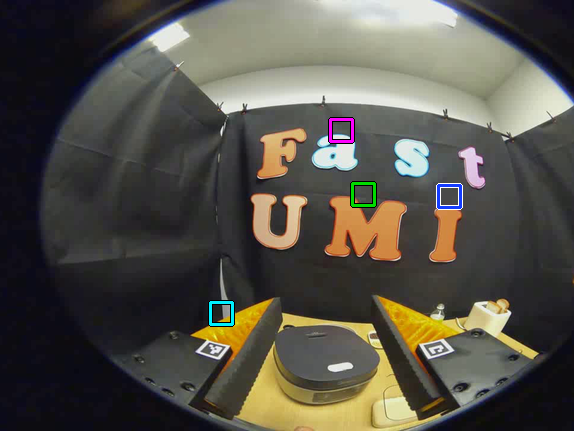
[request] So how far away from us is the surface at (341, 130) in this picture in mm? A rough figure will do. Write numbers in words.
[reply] nine hundred forty-four millimetres
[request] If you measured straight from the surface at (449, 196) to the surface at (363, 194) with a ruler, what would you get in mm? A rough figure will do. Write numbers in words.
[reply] four hundred seventy-eight millimetres
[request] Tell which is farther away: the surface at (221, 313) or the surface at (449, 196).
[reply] the surface at (221, 313)
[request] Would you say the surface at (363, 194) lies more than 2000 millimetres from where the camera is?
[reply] no
